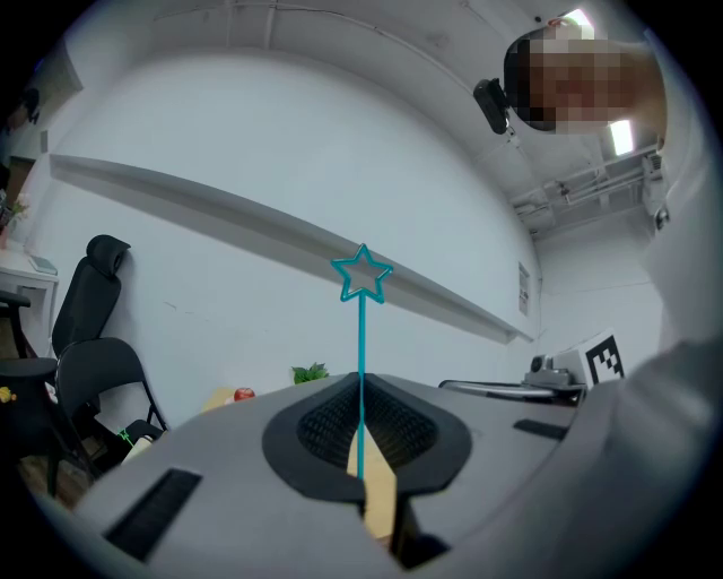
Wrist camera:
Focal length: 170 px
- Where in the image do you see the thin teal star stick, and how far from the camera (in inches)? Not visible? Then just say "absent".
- 363,276, 35 inches
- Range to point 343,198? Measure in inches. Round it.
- Roughly 28 inches from the viewpoint.
